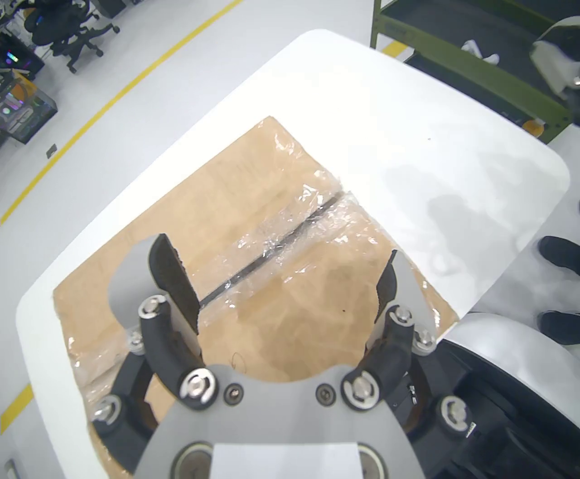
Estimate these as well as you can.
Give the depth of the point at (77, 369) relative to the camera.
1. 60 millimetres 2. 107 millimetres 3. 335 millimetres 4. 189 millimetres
4.

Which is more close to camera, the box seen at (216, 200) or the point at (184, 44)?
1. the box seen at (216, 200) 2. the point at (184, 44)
1.

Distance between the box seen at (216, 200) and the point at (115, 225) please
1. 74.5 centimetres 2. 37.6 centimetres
2.

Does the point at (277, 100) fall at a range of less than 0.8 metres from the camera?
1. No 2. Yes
2.

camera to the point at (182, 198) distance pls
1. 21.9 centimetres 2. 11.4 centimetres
1.

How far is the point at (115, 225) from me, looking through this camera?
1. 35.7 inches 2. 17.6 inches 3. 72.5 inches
2.

